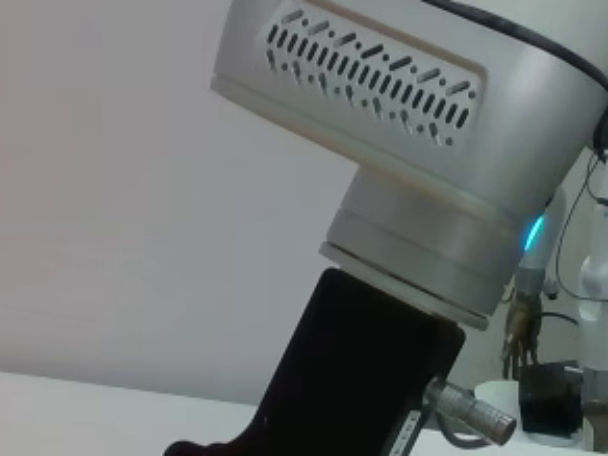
Query: Which of the point at x=448, y=55 and the point at x=282, y=298 is at the front, depth-wise?
Result: the point at x=448, y=55
Query: depth of the point at x=9, y=188
Give it in inches. No need to be exact.
Result: 29 in
Query: Determine whether the point at x=457, y=130 is positioned farther from the camera than the point at x=44, y=144.
Result: no
Query: Which is farther out, the point at x=288, y=298 or the point at x=517, y=396?
Result: the point at x=517, y=396
Query: The point at x=44, y=144 and the point at x=448, y=55: distance (inches)? No need to be exact.
Result: 18 in
Query: Please determine how far apart the point at x=9, y=188 and the point at x=288, y=298 are. Give it in inches. No need to be exact.
Result: 7 in
